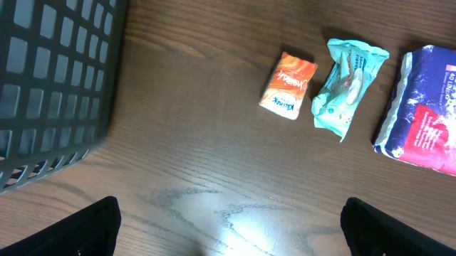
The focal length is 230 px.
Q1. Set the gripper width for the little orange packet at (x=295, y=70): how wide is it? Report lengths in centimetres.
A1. 4.6

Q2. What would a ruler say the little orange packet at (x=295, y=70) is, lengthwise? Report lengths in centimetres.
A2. 7.2

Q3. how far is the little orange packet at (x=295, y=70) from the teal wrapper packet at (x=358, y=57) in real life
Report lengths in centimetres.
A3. 7.4

